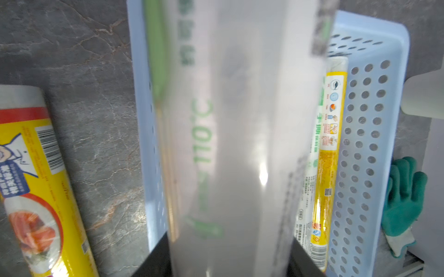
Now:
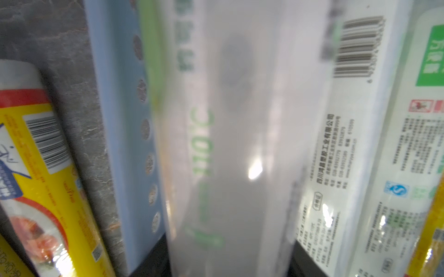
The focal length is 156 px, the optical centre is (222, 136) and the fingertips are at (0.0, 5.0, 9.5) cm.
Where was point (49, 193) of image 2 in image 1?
[50, 190]
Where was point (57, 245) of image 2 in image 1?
[54, 236]
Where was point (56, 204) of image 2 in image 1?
[55, 200]
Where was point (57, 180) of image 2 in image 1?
[57, 180]
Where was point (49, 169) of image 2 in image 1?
[51, 170]
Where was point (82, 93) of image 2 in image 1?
[78, 110]
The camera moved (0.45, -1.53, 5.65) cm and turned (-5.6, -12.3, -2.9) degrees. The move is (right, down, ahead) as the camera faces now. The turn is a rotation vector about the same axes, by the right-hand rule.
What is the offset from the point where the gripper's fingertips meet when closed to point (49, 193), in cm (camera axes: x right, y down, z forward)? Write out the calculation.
Match in image 1: (50, 190)
Lens distortion: small
With the camera's turn undone = (50, 190) rotated by (5.6, 12.3, 2.9) degrees = (112, 159)
Parallax in x = 112 - 49 = 63 px
Pixels from centre = 112 - 222 = -110 px
Depth = (focal length · move right - pixels from centre · move ahead) / parallax = (156 · 0.45 - (-110) · 5.65) / 63 = (70.2 - (-621.5)) / 63 = 691.7 / 63 = 11.0 cm
Right of the camera ≈ -12.3 cm
Down from the camera ≈ 3.8 cm
Offset = (right, down, depth) - fingertips = (-12.3, 3.8, 11.0) - (0.0, 5.0, 9.5) = (-12.3, -1.2, 1.5) cm
Between the fingers? no
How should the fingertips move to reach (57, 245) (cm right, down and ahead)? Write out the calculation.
Match in image 1: (54, 236)
Lens distortion: small
With the camera's turn undone = (54, 236) rotated by (5.6, 12.3, 2.9) degrees = (116, 195)
Parallax in x = 116 - 57 = 59 px
Pixels from centre = 116 - 222 = -106 px
Depth = (focal length · move right - pixels from centre · move ahead) / parallax = (156 · 0.45 - (-106) · 5.65) / 59 = (70.2 - (-598.9)) / 59 = 669.1 / 59 = 11.3 cm
Right of the camera ≈ -12.1 cm
Down from the camera ≈ 7.4 cm
Offset = (right, down, depth) - fingertips = (-12.1, 7.4, 11.3) - (0.0, 5.0, 9.5) = (-12.1, 2.4, 1.8) cm
Between the fingers? no
